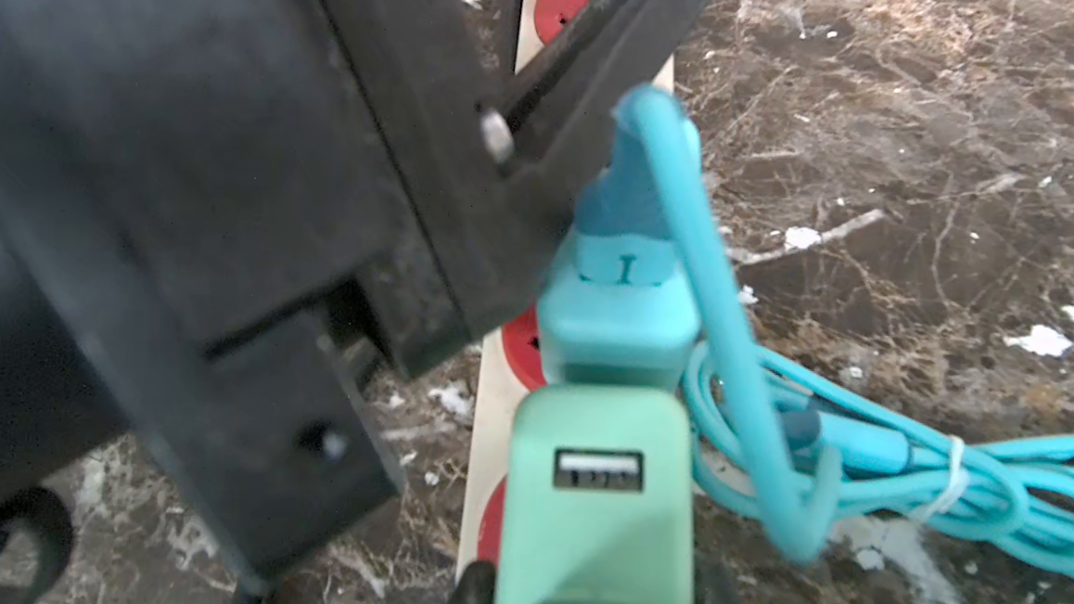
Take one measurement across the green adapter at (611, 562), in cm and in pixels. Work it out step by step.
Actual span ~ 2.4 cm
Edge pixels: (499, 561), (691, 563)
Span in the image = sqrt((691 - 499)**2 + (563 - 561)**2) = 192 px
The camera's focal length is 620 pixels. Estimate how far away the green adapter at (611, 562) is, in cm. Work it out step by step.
Depth = focal length * actual span / span in the image = 620 * 2.4 / 192 = 7.8 cm
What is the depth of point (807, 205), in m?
0.182
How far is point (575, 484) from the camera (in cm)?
8.1
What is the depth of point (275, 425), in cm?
4.6
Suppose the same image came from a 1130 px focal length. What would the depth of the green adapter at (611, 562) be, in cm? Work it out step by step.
Depth = focal length * actual span / span in the image = 1130 * 2.4 / 192 = 14.1 cm
